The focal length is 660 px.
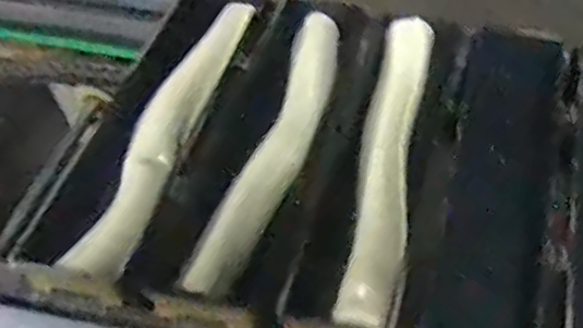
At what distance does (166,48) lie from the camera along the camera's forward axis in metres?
0.808

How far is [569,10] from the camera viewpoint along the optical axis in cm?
209.4

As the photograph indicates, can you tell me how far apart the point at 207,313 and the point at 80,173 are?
34.8 cm

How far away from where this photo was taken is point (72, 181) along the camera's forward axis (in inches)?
32.22

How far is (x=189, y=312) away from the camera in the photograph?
0.553 metres

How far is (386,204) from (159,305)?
0.210 meters

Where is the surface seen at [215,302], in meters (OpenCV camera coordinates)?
(-0.060, 0.113, 0.549)

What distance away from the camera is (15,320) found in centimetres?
61.2

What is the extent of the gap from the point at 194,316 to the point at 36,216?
340 mm

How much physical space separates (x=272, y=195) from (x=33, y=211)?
1.060 feet

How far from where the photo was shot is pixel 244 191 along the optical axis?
2.030ft

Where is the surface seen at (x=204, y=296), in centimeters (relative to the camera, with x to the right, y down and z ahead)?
(-6.9, 10.9, 55.2)

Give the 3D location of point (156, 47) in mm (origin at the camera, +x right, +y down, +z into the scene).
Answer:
(-146, -129, 796)

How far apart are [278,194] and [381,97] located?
15.3 cm

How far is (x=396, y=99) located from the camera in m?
0.682

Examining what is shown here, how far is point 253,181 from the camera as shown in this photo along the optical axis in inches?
24.65

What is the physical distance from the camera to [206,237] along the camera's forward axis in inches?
23.33
